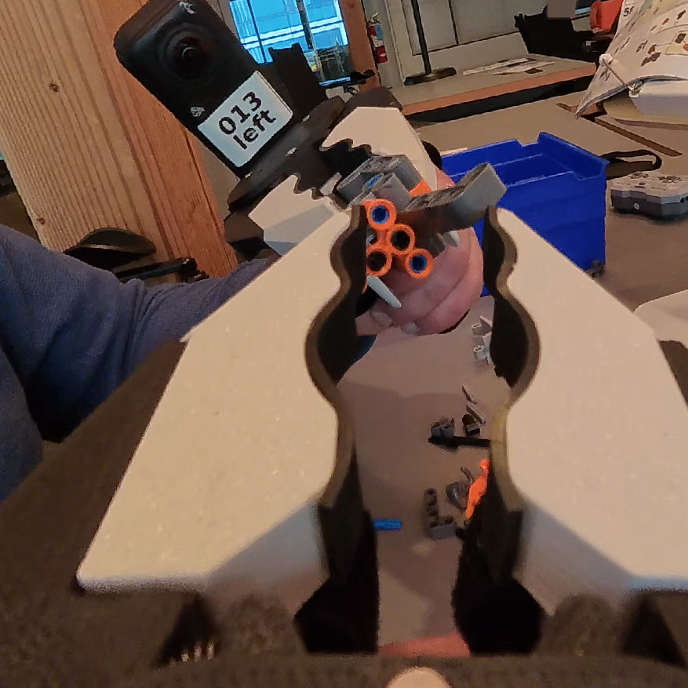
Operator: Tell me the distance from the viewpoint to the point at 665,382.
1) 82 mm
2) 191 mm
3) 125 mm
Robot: 1
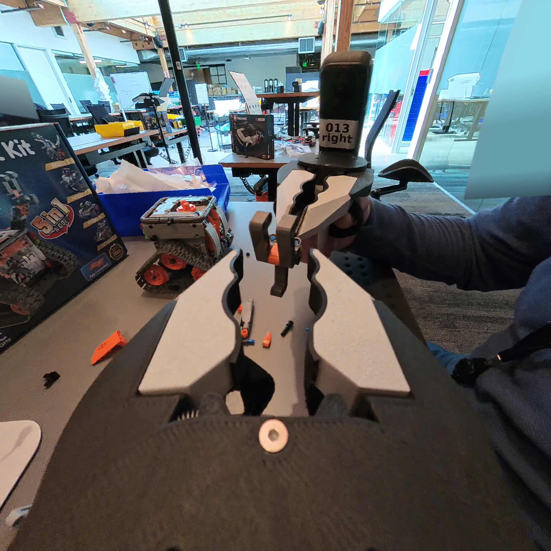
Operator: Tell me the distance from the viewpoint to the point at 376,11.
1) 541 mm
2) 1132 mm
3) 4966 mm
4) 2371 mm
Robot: 3
